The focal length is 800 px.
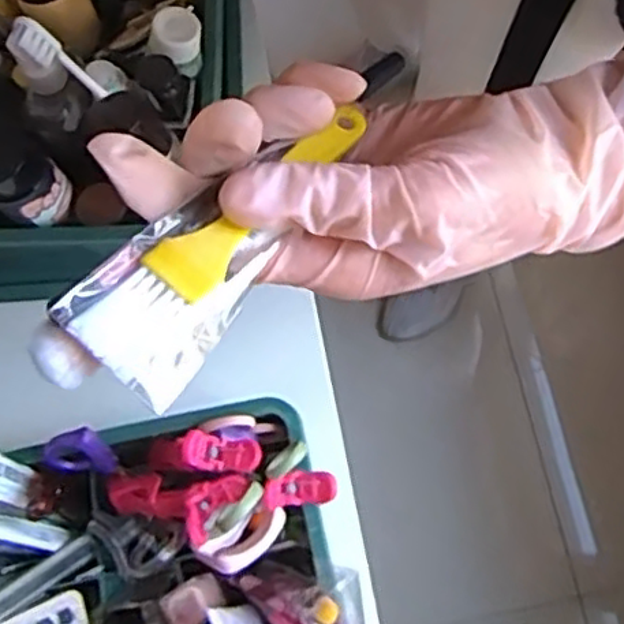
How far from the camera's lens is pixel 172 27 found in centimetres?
43.5

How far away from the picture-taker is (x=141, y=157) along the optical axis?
0.238 m

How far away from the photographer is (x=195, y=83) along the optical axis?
46.5 cm

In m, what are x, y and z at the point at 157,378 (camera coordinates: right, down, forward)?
(-0.042, 0.017, 0.222)

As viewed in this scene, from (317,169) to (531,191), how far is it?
0.218 ft

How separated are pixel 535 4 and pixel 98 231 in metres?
0.310

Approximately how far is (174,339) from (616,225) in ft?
0.491

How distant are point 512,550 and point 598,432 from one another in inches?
12.13

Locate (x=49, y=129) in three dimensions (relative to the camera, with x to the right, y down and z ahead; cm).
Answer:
(-15.6, -11.0, 46.9)

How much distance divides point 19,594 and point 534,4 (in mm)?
449

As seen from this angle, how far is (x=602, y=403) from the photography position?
1.394 meters

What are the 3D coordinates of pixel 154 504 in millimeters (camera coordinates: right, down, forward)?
(-76, 91, 408)

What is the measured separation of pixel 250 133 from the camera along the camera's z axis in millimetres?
241

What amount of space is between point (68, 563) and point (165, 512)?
0.069 meters

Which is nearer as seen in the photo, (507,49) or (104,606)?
(104,606)

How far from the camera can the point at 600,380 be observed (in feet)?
4.633

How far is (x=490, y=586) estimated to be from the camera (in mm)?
1504

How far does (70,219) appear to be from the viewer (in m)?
0.468

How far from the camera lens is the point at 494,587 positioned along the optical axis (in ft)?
4.923
